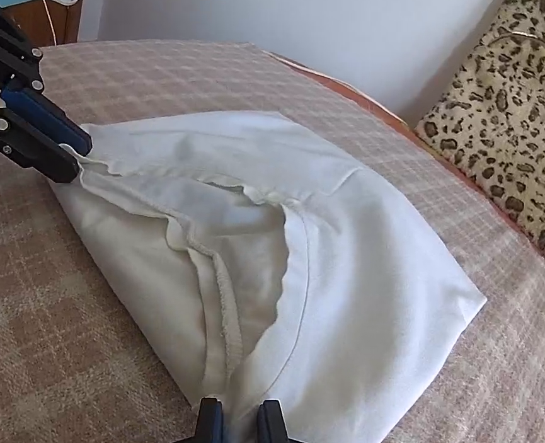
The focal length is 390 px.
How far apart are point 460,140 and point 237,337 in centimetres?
49.8

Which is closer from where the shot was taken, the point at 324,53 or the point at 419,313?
the point at 419,313

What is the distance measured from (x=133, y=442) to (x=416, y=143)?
523 millimetres

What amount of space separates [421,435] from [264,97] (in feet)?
1.215

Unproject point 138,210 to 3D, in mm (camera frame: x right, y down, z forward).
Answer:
(-62, -6, 173)

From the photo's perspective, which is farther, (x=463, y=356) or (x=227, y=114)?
(x=227, y=114)

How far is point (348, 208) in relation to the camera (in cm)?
21.0

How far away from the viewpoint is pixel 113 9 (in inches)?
54.40

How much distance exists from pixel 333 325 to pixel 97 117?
0.244m

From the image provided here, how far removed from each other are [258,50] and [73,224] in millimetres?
603

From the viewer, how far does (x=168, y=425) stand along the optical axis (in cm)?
11.7

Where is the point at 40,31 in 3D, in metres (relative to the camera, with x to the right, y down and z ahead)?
(-0.921, -0.869, 1.284)

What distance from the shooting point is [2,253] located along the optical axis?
0.149m

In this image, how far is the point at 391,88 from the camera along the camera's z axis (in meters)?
0.681

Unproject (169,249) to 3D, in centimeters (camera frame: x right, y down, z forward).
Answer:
(-4.3, 1.1, 16.0)

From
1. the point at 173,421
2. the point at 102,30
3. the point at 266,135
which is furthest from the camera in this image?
the point at 102,30

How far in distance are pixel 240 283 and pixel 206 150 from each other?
0.347 ft

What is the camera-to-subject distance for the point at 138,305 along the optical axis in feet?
0.467

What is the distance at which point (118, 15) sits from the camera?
1.356 metres

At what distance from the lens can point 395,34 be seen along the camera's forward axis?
2.111ft

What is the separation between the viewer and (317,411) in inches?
4.59

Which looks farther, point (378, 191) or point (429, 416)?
point (378, 191)

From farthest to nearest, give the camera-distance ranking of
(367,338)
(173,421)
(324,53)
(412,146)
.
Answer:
(324,53)
(412,146)
(367,338)
(173,421)
